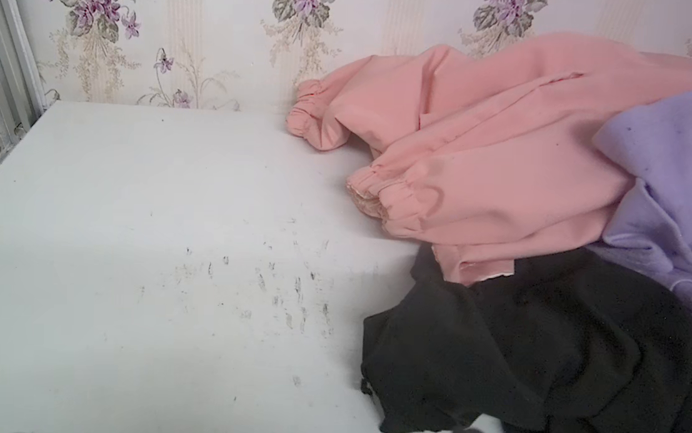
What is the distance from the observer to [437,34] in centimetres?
48.8

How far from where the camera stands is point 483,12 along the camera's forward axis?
1.595ft

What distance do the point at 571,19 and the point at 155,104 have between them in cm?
45.6

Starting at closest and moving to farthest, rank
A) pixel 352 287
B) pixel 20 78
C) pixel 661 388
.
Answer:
pixel 661 388, pixel 352 287, pixel 20 78

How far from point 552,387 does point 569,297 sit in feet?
0.19

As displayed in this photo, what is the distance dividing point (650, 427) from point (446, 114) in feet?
0.78

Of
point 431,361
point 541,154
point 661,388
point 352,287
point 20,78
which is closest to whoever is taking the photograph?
point 431,361

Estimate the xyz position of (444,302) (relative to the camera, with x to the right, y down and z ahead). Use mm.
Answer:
(50, 44, 250)

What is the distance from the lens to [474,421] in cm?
24.5

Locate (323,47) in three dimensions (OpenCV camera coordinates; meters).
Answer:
(-0.029, -0.175, 0.473)

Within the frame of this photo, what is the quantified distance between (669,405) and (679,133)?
165 millimetres

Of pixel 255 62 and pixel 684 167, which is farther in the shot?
pixel 255 62

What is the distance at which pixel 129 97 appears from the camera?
0.46 metres

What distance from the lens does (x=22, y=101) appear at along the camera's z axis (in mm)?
405

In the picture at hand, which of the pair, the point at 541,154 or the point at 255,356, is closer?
the point at 255,356

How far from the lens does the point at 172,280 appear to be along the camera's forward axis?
275 millimetres

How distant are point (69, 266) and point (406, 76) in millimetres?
323

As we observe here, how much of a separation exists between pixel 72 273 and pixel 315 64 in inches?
13.07

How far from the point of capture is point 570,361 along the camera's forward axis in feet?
0.86

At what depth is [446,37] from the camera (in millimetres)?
492

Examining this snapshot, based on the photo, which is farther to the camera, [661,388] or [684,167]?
[684,167]

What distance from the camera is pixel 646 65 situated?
1.277 feet

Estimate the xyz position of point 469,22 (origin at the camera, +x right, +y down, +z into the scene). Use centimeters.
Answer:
(12.2, -19.2, 48.8)
